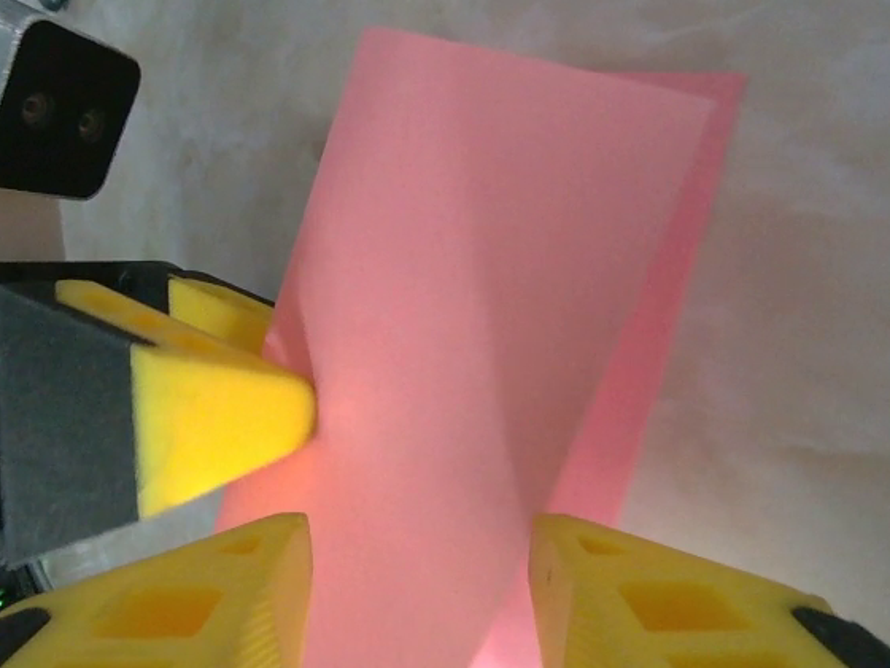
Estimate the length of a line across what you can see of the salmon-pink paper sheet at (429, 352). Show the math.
Real size ≈ 9.1 cm
Opposite edges: (277, 309), (645, 415)
Apparent size = √((645 − 277)² + (415 − 309)²) = 383 px
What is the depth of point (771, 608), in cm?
6.3
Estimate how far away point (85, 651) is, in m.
0.057
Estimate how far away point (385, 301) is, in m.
0.142
